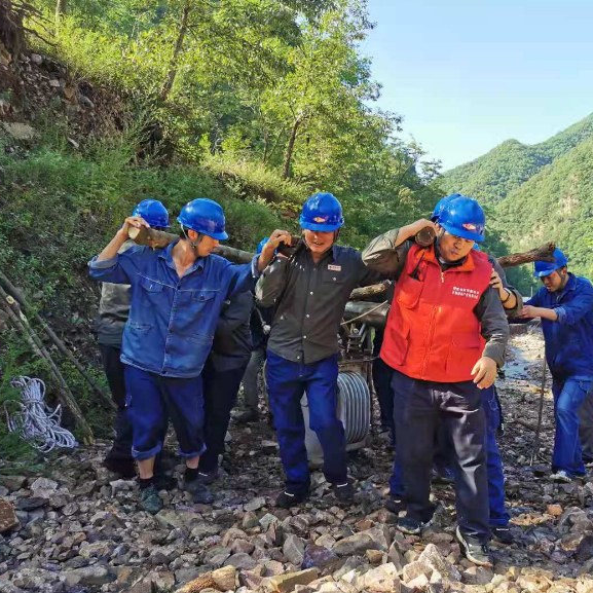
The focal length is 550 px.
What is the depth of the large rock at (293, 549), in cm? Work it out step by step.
Edges: (294, 534), (294, 565)
True size ≈ 17.7 cm
Size in pixels = 565 - 534 = 31 px
Depth = focal length · true size / size in pixels = 550 · 17.7 / 31 = 314.0 cm
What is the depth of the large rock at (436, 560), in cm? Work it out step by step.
Edges: (421, 552), (461, 578)
True size ≈ 25.5 cm
Size in pixels = √((461 - 421)² + (578 - 552)²) = 48 px
Depth = focal length · true size / size in pixels = 550 · 25.5 / 48 = 292.2 cm
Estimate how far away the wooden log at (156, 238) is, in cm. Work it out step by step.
Edges: (129, 230), (178, 240)
True size ≈ 33.4 cm
Size in pixels = √((178 - 129)² + (240 - 230)²) = 50 px
Depth = focal length · true size / size in pixels = 550 · 33.4 / 50 = 367.4 cm
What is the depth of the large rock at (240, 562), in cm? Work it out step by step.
Edges: (228, 557), (255, 566)
True size ≈ 15.5 cm
Size in pixels = √((255 - 228)² + (566 - 557)²) = 28 px
Depth = focal length · true size / size in pixels = 550 · 15.5 / 28 = 304.5 cm
